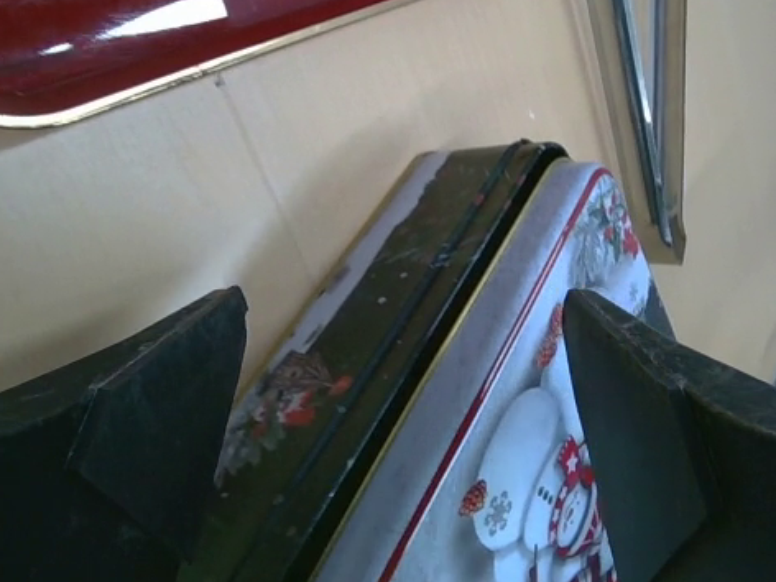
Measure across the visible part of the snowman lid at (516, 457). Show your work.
Real size ≈ 4.1 cm
Endpoints: (484, 545), (541, 391)
Apparent size = √((541 − 484)² + (545 − 391)²) = 164 px
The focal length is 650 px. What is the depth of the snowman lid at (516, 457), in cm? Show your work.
Distance = focal length × real size ÷ apparent size = 650 × 4.1 ÷ 164 = 16.2 cm
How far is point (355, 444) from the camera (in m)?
0.146
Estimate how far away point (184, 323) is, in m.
0.117
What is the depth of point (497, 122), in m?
0.273
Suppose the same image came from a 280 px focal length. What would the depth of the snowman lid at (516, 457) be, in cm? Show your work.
Distance = focal length × real size ÷ apparent size = 280 × 4.1 ÷ 164 = 7.0 cm
